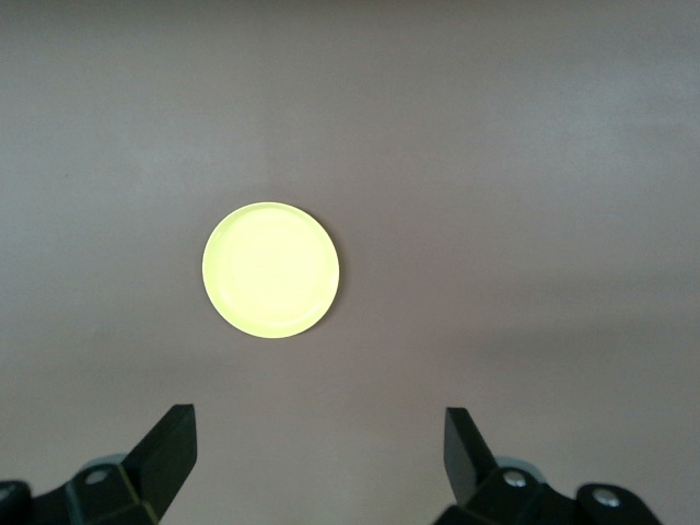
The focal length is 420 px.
From the lens, the spot at (632, 264) is about 55.3 cm away.
Measured point to point, the spot at (95, 108) and the spot at (632, 264) are 74.4 cm apart.
Ranking the spot at (630, 61) and the spot at (161, 434) by depth, the farther comes out as the spot at (630, 61).
The estimated depth of the spot at (603, 340) from the camera is 56.8 cm.
The spot at (95, 108) lies at roughly 56.3 cm from the camera.
The spot at (265, 66) sits 54.5 cm from the camera.
The z-distance from the camera to the spot at (560, 441) is 59.0 cm.
